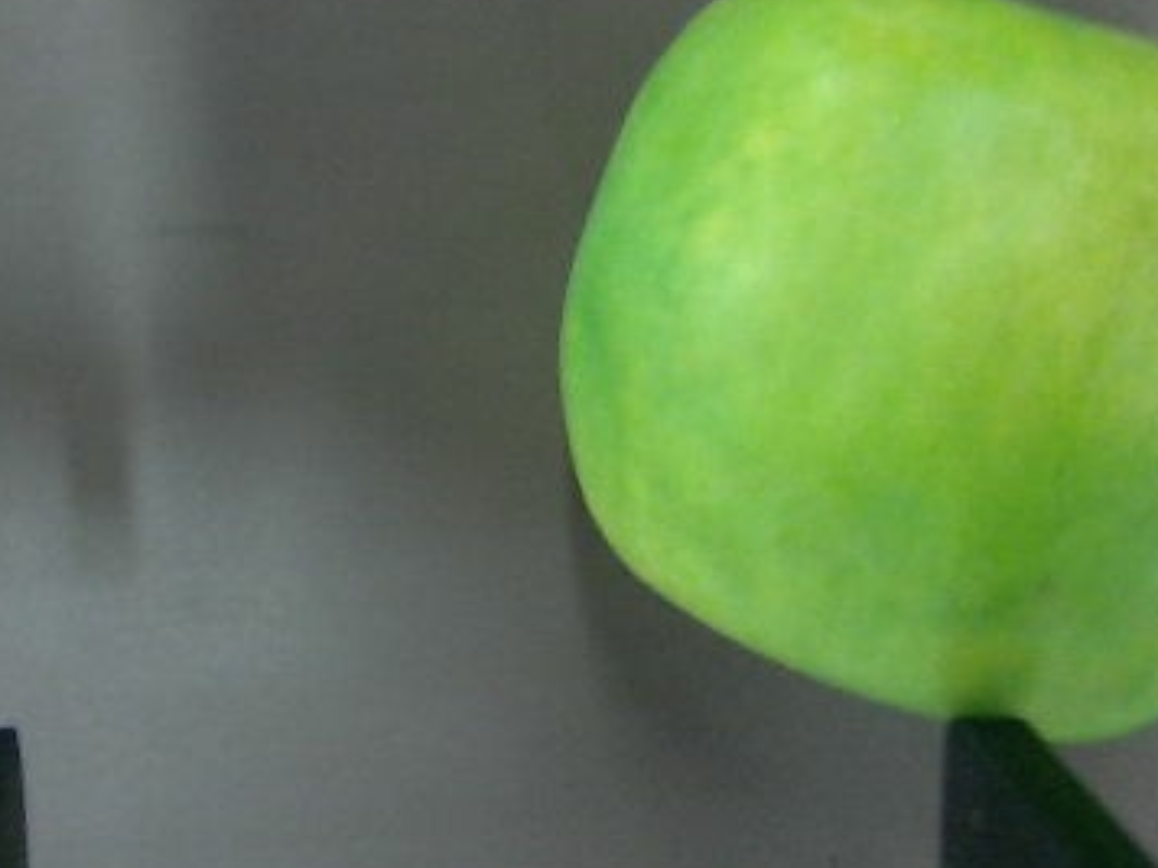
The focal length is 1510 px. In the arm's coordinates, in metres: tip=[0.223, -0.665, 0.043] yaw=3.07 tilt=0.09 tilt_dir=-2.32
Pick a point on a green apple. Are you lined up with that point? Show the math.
Green apple: at (974, 355)
Going straight down, the gripper lands at: (434, 632)
Gap right in the image ≈ 0.050 m
Gap up in the image ≈ 0.043 m
Image right, in the arm's axes = (cos(yaw), sin(yaw)) = (cos(3.07), sin(3.07)) = (-0.997, 0.072)
Image up, in the arm's axes = (-sin(yaw), cos(yaw)) = (-0.072, -0.997)
Move = gap right × image right + gap up × image up = 0.050 × (-0.997, 0.072) + 0.043 × (-0.072, -0.997) = (-0.053, -0.039) m
Target = tip + move = (0.223, -0.665) + (-0.053, -0.039) = (0.170, -0.704) m
Length of the move = √((-0.053)² + (-0.039)²) = 0.066 m
Lined up (within 0.02 m)? 0.066 ≥ 0.02, so no
